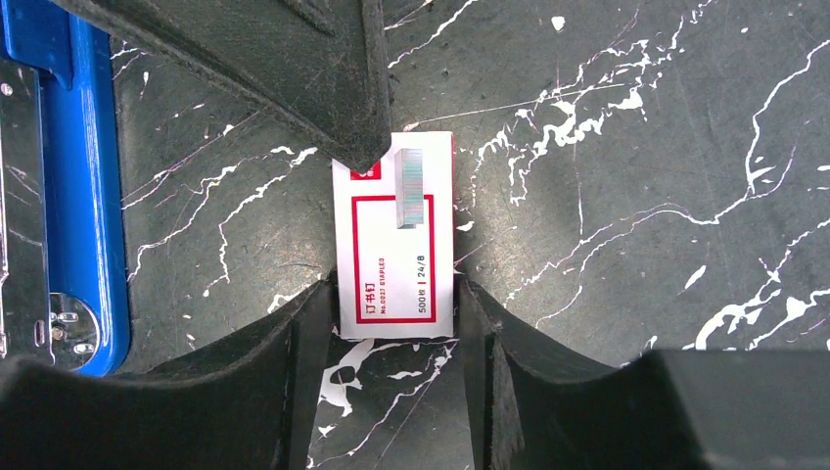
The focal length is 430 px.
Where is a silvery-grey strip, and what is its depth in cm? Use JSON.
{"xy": [412, 187], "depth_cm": 13.8}
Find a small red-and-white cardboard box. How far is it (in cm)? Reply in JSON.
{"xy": [396, 268], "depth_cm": 14.1}
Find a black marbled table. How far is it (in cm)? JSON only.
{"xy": [637, 294], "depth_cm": 15.3}
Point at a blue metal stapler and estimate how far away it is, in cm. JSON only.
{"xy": [88, 196], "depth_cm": 14.2}
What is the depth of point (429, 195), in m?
0.14
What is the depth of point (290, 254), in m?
0.15
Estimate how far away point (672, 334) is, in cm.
15.5
